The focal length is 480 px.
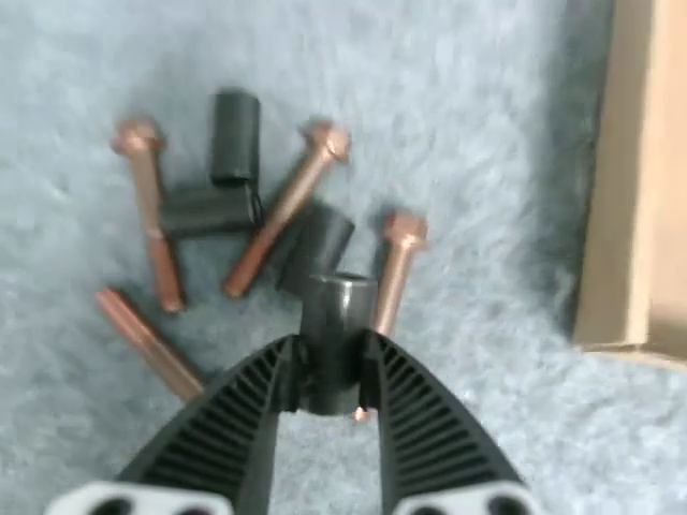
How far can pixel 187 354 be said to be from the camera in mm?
183

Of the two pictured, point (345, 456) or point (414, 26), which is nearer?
point (345, 456)

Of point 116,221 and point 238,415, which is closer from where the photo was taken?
point 238,415

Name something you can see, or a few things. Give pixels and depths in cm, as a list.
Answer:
- smooth black sleeve (338, 300): 12.4 cm

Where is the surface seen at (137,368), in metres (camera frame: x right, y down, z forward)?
(-0.082, 0.042, 0.183)

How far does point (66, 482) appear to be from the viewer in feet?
0.582

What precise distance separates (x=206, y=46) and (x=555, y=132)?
0.477 feet

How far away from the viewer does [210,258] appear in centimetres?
18.9

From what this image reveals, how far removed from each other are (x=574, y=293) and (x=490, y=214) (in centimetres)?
4.2

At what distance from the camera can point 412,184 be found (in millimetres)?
187

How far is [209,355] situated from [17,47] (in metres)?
0.161

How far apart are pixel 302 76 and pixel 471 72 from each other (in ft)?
0.223

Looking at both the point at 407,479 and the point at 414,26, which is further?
the point at 414,26

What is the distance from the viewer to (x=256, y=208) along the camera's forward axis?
0.181m

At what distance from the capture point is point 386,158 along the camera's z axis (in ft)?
0.622

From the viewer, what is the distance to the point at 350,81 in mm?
196

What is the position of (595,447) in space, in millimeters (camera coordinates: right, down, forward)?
(82, 65, 167)

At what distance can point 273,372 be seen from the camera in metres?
0.108
